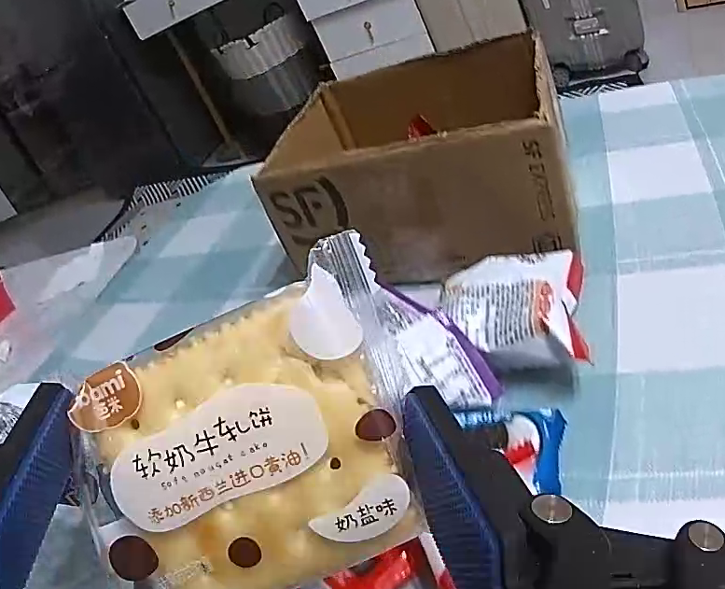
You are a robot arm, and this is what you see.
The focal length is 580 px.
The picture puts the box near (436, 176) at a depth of 0.32 m.
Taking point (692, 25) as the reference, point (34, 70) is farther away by 0.38 m.
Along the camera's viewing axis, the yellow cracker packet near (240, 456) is 0.11 m out.
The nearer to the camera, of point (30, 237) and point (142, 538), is point (142, 538).
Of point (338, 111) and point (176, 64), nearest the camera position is point (338, 111).
